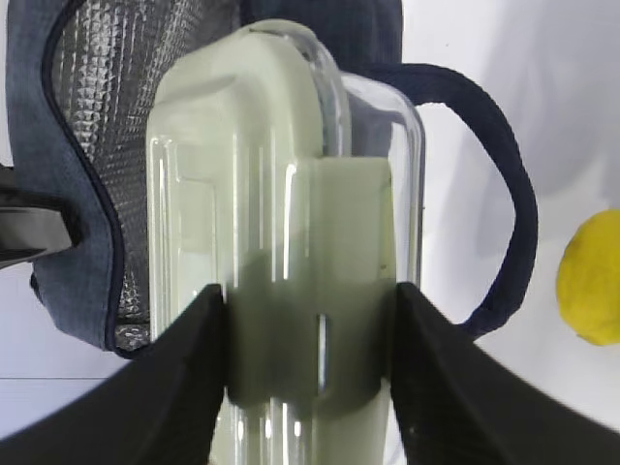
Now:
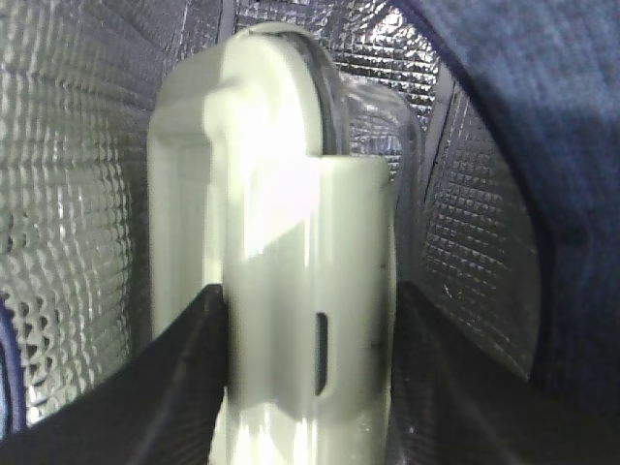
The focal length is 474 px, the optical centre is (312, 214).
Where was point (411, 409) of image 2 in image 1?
on the gripper
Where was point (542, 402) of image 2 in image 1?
on the gripper
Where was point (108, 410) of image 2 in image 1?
on the gripper
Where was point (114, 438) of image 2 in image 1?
on the gripper
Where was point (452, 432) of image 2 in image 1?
on the gripper
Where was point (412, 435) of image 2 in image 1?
on the gripper
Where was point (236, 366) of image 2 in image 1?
moved
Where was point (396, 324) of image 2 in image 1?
on the gripper
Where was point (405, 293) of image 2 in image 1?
on the gripper
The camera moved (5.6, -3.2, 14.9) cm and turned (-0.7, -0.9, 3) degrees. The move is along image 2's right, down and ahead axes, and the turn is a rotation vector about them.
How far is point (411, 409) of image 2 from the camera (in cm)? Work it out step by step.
Match in image 1: it moves with the camera, so can't triangulate
Estimated depth ≈ 9.7 cm
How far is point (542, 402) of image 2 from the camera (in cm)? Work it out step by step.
Match in image 1: it moves with the camera, so can't triangulate
Estimated depth ≈ 7.0 cm
